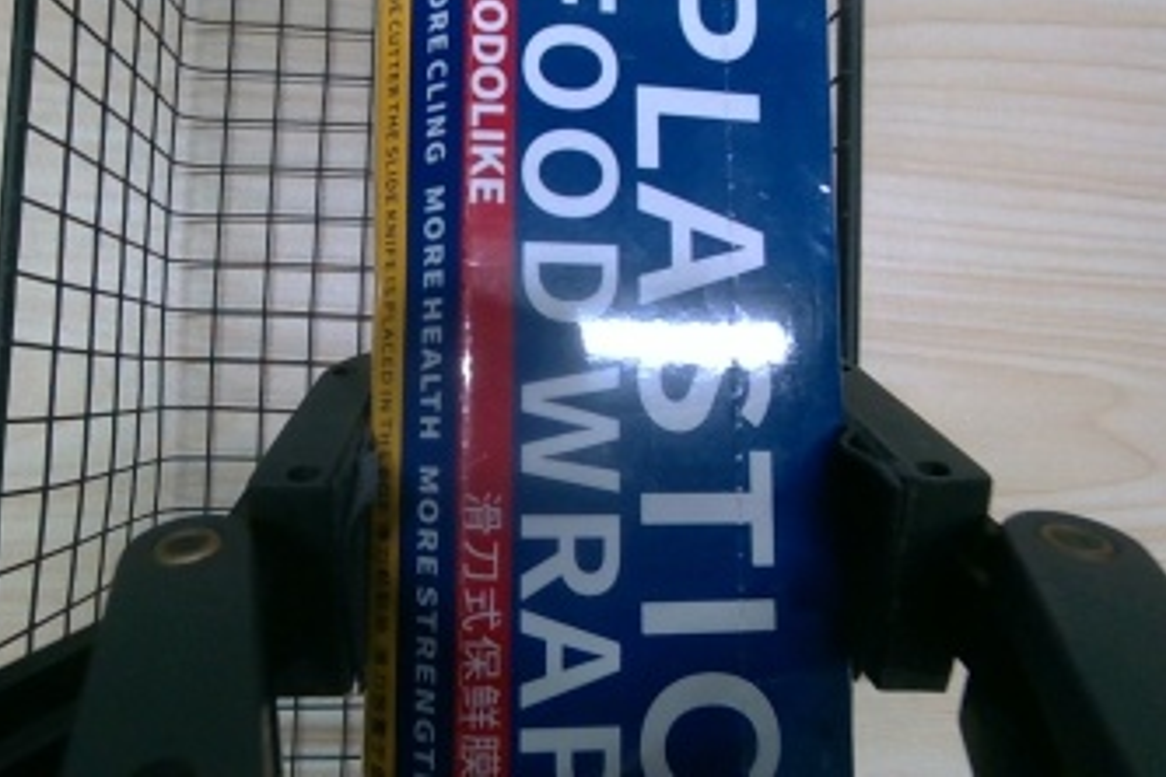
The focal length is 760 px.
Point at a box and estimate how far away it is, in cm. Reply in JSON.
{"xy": [607, 369], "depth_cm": 8.0}
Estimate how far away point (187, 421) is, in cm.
20.2
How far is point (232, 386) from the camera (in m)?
0.203
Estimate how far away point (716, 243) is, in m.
0.084
